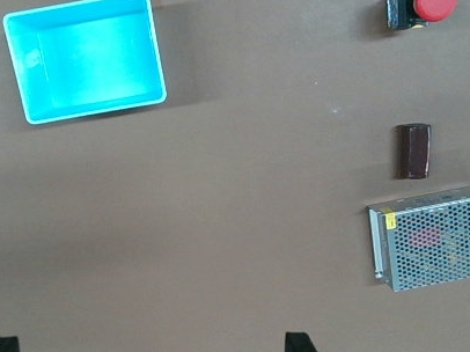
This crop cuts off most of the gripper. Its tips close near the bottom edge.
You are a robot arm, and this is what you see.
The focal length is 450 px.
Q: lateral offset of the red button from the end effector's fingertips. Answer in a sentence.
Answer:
Compared with the fingertips, the red button sits off to the side by 250 millimeters right.
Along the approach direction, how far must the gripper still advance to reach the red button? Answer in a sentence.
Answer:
The axial distance from the jaws to the red button is 279 millimeters.
